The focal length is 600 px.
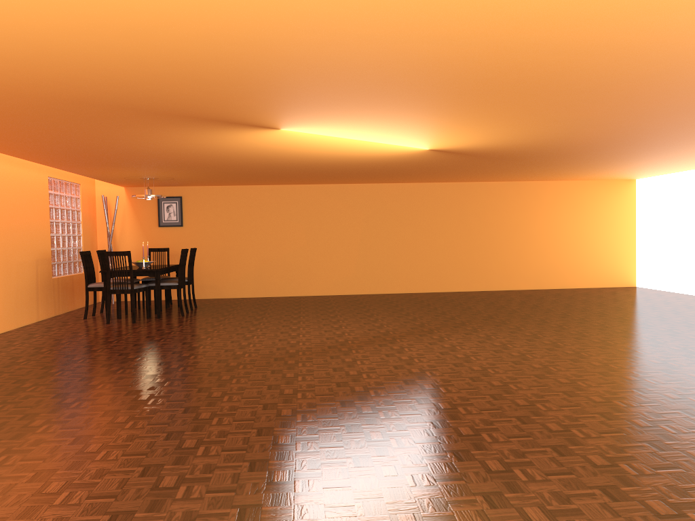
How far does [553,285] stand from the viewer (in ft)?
31.4

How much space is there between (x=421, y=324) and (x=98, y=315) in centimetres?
405

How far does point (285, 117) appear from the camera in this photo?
4.02 m

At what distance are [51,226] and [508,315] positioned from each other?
5.58 metres

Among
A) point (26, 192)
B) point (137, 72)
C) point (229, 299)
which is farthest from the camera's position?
point (229, 299)

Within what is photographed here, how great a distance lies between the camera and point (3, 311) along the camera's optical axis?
616 cm

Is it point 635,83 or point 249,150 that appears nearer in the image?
point 635,83

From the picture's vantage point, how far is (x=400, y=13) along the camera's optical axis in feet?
7.14

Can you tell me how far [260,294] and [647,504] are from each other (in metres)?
7.61

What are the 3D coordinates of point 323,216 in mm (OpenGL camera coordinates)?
(-371, 684, -9264)

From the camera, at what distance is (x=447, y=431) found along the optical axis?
2794mm

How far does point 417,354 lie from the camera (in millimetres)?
4590

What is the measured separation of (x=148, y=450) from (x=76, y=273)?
6.31 m

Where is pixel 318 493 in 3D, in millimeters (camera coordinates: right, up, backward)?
(-103, -831, -2145)

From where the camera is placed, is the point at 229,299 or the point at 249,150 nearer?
the point at 249,150

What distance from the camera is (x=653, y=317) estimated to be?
6.23 m

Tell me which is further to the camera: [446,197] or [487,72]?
[446,197]

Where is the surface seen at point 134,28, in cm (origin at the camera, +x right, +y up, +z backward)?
(-80, 88, -227)

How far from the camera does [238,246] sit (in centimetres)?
918

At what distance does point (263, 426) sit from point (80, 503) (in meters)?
0.97

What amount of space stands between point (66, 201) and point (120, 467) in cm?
636

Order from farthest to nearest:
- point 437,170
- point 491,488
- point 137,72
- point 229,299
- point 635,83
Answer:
point 229,299 → point 437,170 → point 635,83 → point 137,72 → point 491,488

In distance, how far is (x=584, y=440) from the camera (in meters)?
2.63
